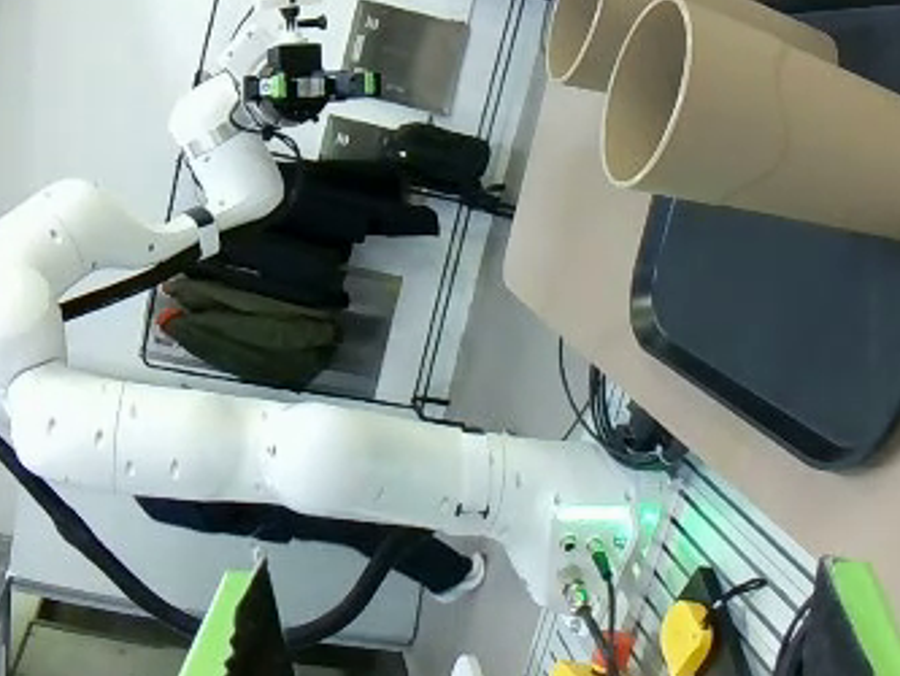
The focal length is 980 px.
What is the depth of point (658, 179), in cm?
40.1
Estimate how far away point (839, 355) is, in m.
0.51
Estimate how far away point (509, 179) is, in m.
4.33
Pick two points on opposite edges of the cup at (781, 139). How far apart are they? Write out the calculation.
Physical size ~ 7.3 cm
Endpoints: (768, 212), (798, 50)
Apparent size = sqrt((798 - 768)**2 + (212 - 50)**2) = 165 px
